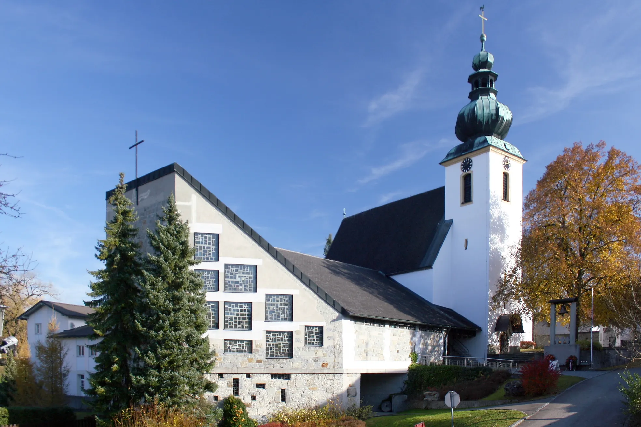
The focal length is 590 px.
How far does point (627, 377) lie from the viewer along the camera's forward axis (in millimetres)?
19750

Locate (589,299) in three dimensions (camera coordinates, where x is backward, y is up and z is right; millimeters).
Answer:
(-27984, -4125, 12841)

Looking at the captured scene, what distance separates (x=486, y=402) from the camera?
21.0 m

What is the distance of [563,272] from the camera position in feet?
91.6

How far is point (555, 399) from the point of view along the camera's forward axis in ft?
64.2

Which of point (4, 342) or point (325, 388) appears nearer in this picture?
point (4, 342)

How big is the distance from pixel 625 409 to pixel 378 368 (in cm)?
1059

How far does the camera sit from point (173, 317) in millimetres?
19344

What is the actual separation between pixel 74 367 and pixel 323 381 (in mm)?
19998

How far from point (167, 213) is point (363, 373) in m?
10.8

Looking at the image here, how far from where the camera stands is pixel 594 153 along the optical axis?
28.3m

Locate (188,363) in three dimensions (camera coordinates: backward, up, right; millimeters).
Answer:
(-19344, -4971, -4379)

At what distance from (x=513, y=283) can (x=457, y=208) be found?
20.6ft

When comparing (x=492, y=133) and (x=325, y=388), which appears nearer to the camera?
(x=325, y=388)

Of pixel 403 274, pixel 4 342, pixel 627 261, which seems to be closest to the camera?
pixel 4 342

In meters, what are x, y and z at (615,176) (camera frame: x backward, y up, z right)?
(-28.05, 1.78, 14.12)

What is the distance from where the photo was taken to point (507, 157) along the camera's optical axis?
3469cm

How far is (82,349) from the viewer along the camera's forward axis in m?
35.5

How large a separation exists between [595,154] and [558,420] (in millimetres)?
15868

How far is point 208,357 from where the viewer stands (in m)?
20.3

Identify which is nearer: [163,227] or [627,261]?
[163,227]

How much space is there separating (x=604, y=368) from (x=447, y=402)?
14.3m

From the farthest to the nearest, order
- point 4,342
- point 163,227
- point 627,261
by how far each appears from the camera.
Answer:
point 627,261 → point 163,227 → point 4,342
